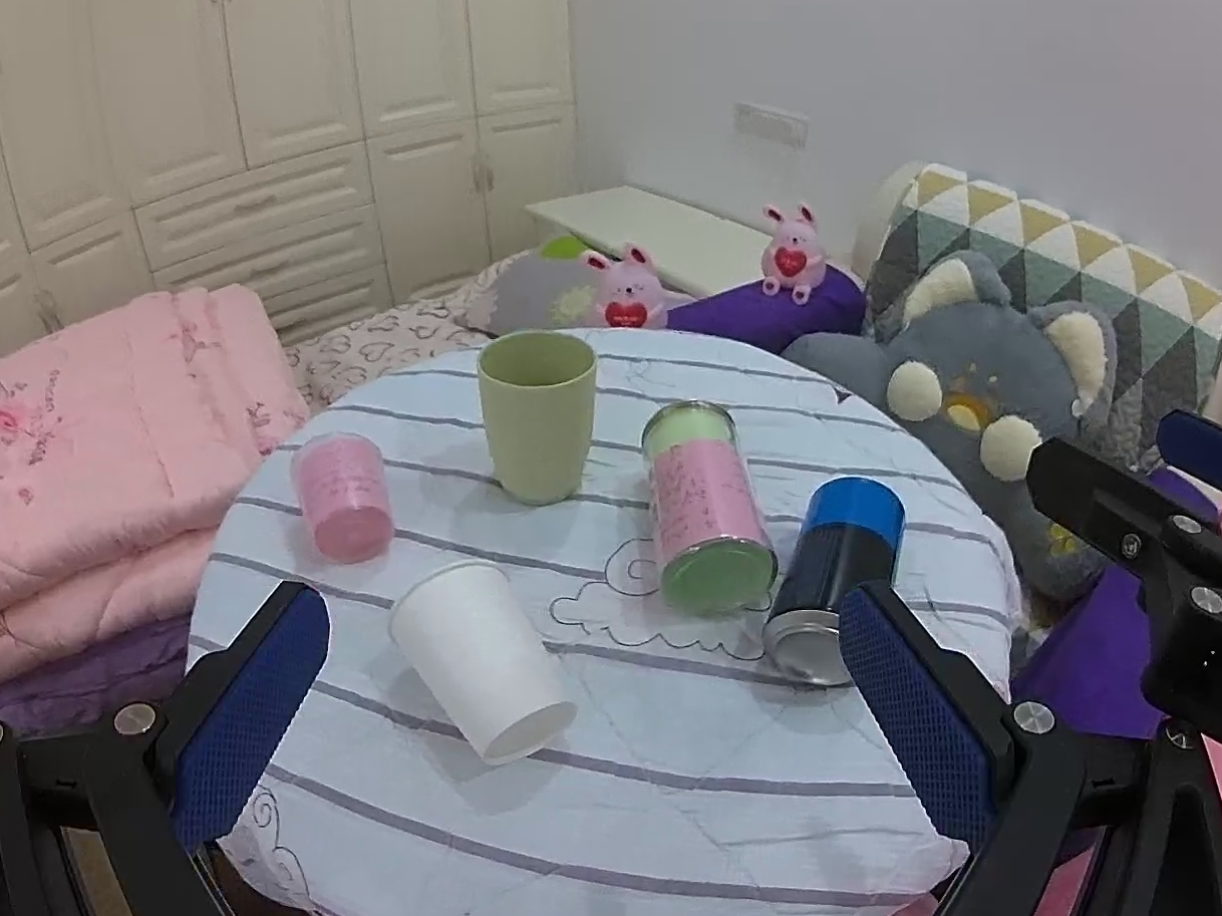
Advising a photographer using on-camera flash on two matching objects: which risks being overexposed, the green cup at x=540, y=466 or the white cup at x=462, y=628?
the white cup
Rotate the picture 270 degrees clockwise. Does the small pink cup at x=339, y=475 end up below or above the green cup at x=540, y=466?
below
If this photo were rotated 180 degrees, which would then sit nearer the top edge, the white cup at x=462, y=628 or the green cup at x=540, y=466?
the white cup
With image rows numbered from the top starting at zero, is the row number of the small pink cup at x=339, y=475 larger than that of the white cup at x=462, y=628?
no
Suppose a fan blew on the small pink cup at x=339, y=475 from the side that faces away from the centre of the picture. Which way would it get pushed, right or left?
right
